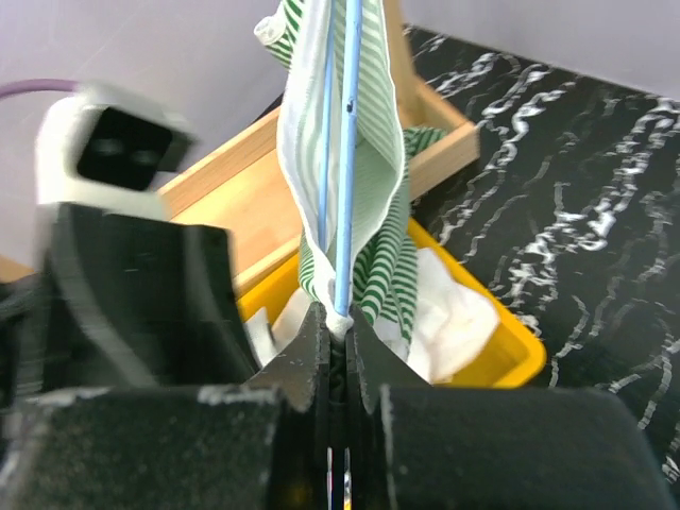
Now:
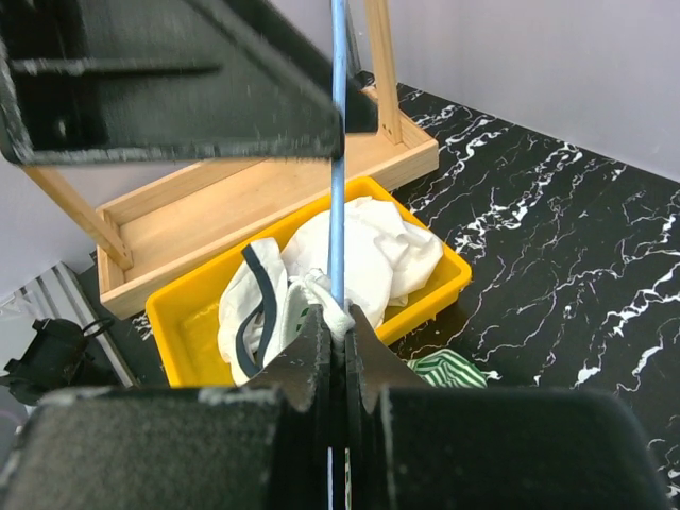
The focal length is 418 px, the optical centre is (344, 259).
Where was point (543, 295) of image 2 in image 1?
[647, 361]
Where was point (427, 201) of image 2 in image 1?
[466, 211]
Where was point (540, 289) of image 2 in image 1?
[642, 351]
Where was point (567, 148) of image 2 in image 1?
[665, 107]
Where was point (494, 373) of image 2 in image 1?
hidden
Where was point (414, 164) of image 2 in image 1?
[445, 160]
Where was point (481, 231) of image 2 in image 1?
[547, 256]
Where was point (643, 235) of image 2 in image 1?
out of view
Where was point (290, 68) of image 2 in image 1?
moved
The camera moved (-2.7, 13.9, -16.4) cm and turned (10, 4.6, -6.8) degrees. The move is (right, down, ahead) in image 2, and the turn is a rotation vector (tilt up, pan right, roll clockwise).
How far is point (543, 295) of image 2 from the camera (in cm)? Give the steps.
In image 1: (647, 361)
Lens distortion: small
With the camera's turn undone = (647, 361) rotated by (-10, -4.6, 6.8) degrees = (598, 469)
Disparity in y = 469 - 295 = 174 px
Pixels from centre = 469 - 259 = 210 px
Depth = (focal length · move down - pixels from centre · move ahead) / disparity = (418 · 13.9 - 210 · (-16.4)) / 174 = (5810.2 - (-3444)) / 174 = 9254.2 / 174 = 53.2 cm
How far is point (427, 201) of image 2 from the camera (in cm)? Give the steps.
In image 1: (466, 211)
Lens distortion: small
With the camera's turn undone = (466, 211) rotated by (-10, -4.6, 6.8) degrees = (431, 297)
Disparity in y = 297 - 201 = 96 px
Pixels from centre = 297 - 259 = 38 px
Depth = (focal length · move down - pixels from centre · move ahead) / disparity = (418 · 13.9 - 38 · (-16.4)) / 96 = (5810.2 - (-623.2)) / 96 = 6433.4 / 96 = 67.0 cm
